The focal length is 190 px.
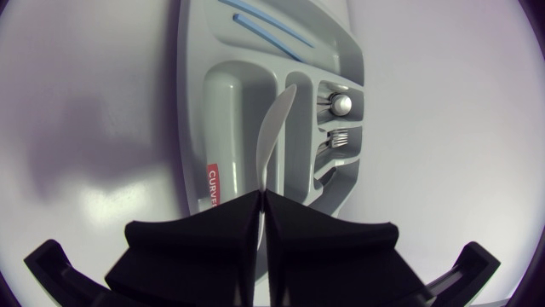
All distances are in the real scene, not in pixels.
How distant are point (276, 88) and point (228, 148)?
0.199 ft

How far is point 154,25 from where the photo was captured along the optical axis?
90 mm

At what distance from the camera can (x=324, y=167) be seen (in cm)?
28.0

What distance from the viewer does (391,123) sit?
0.464 meters

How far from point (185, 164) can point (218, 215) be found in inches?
1.93

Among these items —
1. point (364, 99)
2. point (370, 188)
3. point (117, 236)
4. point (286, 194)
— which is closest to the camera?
point (117, 236)

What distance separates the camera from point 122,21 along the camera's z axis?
0.238 feet

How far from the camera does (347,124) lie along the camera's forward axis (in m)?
0.306

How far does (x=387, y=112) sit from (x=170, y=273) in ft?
1.904

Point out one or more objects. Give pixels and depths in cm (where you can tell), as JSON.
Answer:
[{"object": "table knife", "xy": [274, 136]}, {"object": "spoon", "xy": [341, 104], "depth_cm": 32.3}, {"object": "organizer", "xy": [192, 101], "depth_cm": 9.0}]

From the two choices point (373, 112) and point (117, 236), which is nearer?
point (117, 236)

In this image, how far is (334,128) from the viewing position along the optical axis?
0.294 meters

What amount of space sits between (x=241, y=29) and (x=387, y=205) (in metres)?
0.623

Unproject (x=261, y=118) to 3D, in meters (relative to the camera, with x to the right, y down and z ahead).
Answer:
(-0.003, -0.019, 0.144)

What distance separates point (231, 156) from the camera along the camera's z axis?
6.18 inches

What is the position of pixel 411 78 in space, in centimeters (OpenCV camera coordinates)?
(40.3, -17.8, 39.7)

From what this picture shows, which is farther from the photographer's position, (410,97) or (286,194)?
(410,97)

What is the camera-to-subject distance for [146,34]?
0.088m
